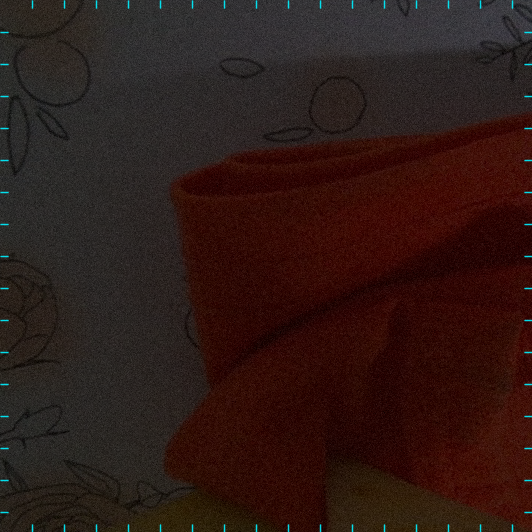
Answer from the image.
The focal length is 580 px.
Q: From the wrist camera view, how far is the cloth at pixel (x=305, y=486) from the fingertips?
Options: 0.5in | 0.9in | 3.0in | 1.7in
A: 0.9in
